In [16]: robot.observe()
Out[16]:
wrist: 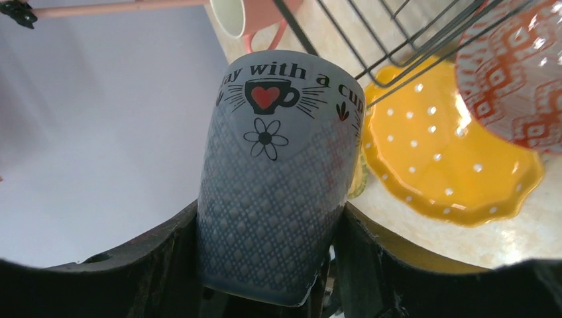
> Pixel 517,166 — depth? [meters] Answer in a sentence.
I'd say 0.254 m.
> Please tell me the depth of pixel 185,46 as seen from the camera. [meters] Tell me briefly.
Close to 0.658 m.
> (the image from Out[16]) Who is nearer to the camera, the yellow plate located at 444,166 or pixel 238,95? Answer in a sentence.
Pixel 238,95 is the nearer one.
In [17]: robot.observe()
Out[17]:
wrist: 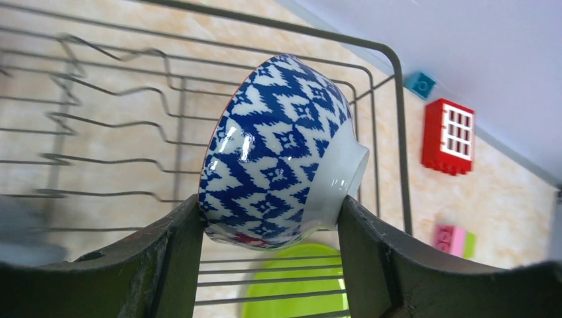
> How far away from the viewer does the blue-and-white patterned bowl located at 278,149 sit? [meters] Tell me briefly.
0.113 m.
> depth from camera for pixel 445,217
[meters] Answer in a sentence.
The depth is 0.416 m.
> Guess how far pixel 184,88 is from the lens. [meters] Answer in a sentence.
It's 0.337 m away.
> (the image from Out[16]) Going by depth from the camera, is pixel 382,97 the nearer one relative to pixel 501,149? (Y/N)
N
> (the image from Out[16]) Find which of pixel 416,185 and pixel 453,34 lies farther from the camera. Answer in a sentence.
I'd go with pixel 416,185.
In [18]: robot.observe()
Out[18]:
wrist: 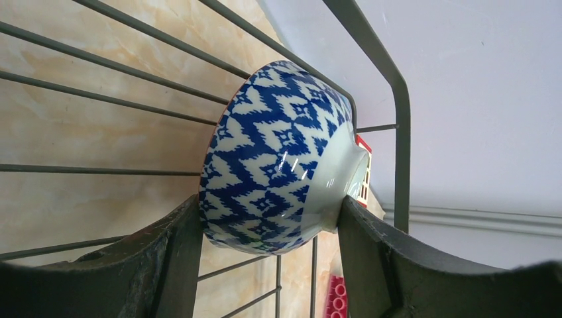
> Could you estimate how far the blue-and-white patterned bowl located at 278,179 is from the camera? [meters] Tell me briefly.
About 0.114 m.
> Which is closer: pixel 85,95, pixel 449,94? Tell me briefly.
Looks like pixel 85,95.
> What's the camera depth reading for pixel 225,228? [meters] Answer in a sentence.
It's 0.123 m away.
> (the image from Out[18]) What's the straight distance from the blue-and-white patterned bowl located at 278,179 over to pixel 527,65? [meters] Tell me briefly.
Looks like 0.287 m.
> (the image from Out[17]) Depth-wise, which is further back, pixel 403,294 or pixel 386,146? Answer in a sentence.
Pixel 386,146 is further.
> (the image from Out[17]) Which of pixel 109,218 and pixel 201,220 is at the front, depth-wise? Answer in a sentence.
It looks like pixel 201,220 is nearer.
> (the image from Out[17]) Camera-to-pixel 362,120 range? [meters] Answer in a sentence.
The depth is 0.404 m.
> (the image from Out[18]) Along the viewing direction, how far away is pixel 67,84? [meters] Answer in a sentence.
The camera is 0.128 m from pixel 67,84.
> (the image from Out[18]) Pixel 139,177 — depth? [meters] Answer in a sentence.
It's about 0.156 m away.
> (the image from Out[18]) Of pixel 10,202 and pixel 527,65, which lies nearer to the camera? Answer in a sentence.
Pretty sure it's pixel 10,202.
